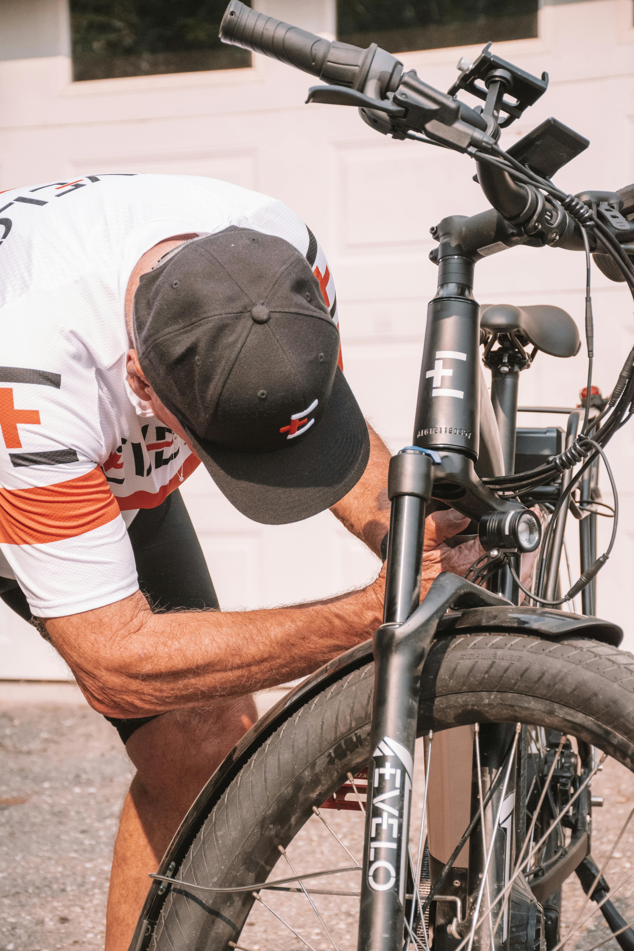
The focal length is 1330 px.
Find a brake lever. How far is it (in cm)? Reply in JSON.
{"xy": [352, 100], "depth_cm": 97.1}
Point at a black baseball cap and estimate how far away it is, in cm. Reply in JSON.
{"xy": [253, 372], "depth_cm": 116.8}
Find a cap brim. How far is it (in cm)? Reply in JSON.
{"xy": [296, 466], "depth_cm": 125.4}
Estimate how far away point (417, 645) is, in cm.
104.5
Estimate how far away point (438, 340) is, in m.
1.113
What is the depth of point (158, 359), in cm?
118.5
